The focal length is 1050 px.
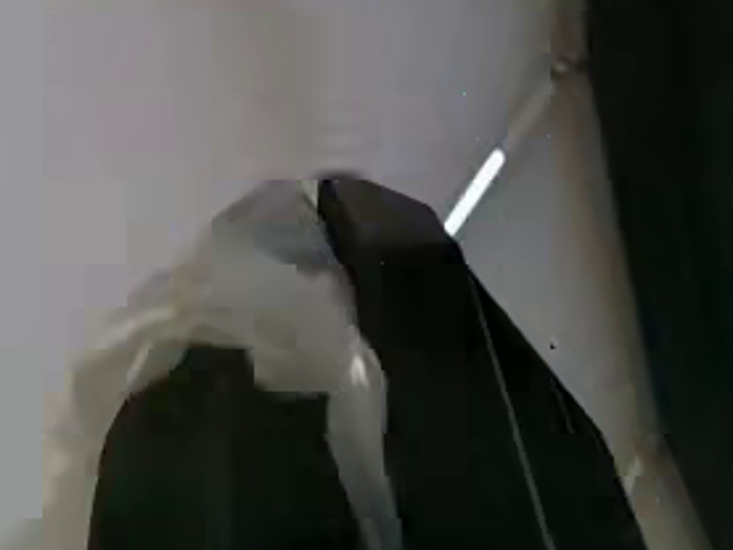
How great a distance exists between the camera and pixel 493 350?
0.074 m

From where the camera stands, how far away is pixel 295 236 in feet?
0.265

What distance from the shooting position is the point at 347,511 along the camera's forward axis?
6.8 cm

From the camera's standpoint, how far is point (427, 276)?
0.077 metres

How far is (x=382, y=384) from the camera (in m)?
0.072

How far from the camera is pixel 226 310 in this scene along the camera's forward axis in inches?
3.02

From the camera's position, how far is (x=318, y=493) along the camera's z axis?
0.067m

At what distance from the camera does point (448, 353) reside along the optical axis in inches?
2.89
